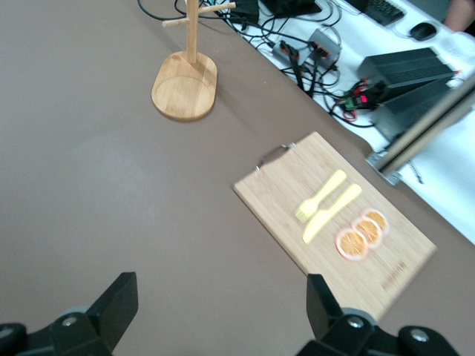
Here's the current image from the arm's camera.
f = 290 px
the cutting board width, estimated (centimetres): 32.8
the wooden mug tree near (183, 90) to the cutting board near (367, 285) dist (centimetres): 53.5
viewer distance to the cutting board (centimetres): 48.7
